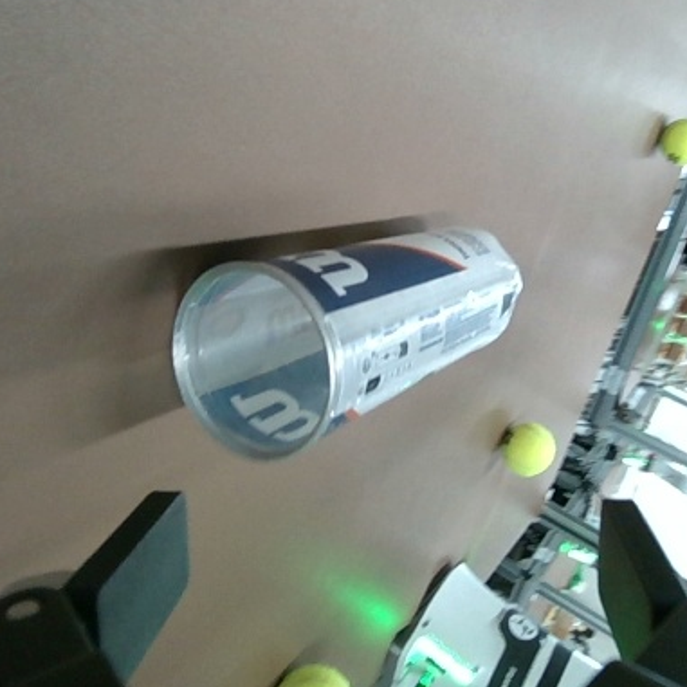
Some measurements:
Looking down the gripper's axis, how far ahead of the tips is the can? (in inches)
4.0 inches
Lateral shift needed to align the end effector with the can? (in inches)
left 0.9 inches
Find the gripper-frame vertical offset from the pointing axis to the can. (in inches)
up 1.1 inches
